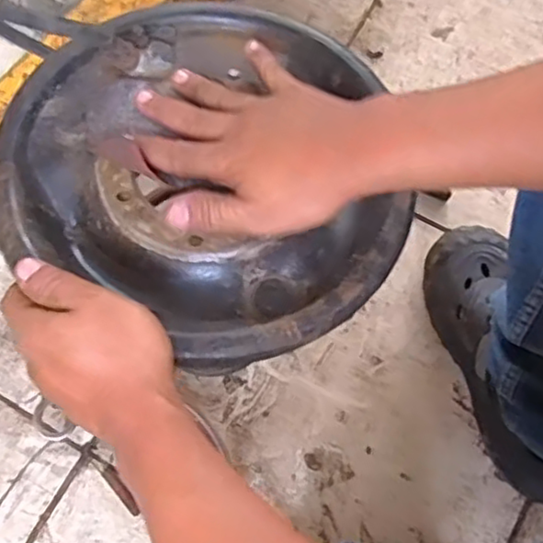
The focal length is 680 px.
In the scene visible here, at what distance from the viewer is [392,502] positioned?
2.212 ft

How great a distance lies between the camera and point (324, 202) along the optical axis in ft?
1.260

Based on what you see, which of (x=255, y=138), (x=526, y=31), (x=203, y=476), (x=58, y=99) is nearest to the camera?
(x=203, y=476)

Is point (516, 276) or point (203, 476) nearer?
point (203, 476)

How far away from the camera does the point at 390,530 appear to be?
66.5 centimetres

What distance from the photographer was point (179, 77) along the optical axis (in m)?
0.466

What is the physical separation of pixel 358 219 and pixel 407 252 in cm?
32.7

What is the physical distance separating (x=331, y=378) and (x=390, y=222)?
0.319 m

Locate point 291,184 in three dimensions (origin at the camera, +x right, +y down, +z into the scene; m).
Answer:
(0.011, -0.050, 0.389)

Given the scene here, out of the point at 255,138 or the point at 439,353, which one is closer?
the point at 255,138

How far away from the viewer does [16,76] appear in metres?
0.617

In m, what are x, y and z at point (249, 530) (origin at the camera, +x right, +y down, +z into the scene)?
(-0.009, 0.108, 0.280)

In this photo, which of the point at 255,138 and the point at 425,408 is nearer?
the point at 255,138

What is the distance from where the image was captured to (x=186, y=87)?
465 mm

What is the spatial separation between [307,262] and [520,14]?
59.9cm

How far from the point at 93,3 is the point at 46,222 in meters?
0.314

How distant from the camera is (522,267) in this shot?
53.7cm

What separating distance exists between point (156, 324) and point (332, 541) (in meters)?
0.396

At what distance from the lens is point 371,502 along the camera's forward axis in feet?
2.211

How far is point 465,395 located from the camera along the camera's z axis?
27.90 inches

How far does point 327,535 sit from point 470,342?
0.236 metres

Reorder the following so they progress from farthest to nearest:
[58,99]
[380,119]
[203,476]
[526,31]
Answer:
[526,31]
[58,99]
[380,119]
[203,476]

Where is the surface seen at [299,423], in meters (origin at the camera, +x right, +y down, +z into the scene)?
(0.029, 0.156, 0.696)
